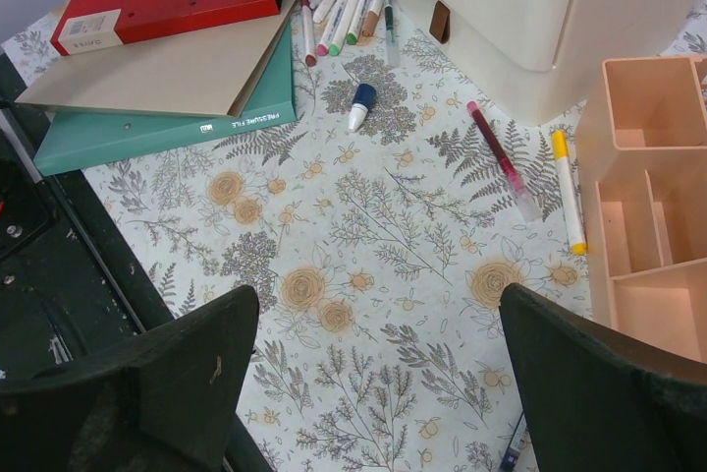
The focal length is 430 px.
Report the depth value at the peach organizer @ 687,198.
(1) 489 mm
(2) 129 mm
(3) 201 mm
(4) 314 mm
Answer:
(4)
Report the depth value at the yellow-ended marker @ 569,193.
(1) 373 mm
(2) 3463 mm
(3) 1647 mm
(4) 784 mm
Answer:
(1)
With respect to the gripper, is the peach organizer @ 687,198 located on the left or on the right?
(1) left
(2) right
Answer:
(2)
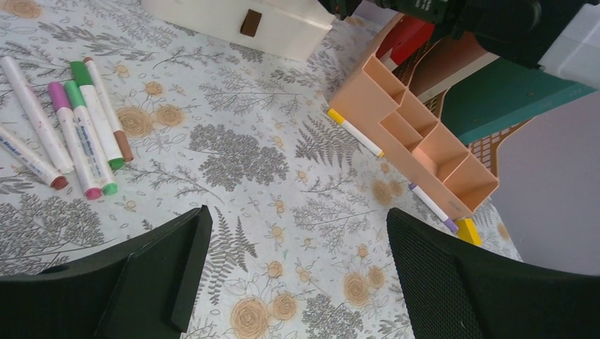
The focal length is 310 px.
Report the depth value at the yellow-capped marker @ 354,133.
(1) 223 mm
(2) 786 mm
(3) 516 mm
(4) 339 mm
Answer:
(3)
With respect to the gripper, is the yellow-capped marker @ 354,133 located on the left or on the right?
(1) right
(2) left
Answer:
(1)
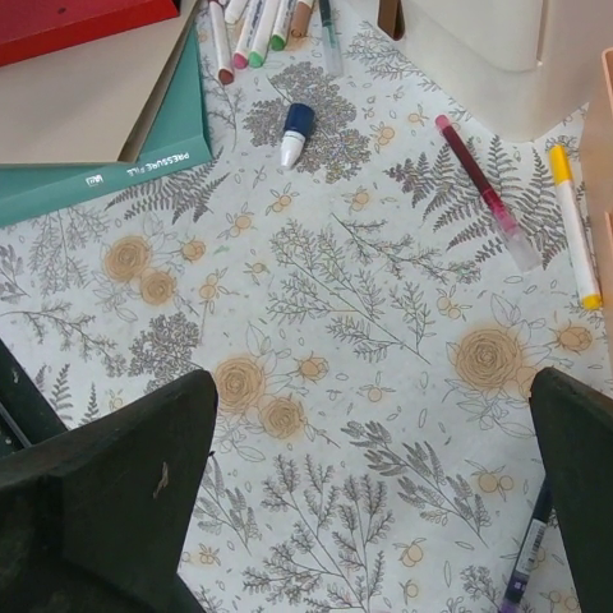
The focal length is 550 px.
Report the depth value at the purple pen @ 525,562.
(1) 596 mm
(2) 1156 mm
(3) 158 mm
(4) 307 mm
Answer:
(4)
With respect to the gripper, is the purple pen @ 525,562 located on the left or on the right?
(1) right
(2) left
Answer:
(1)
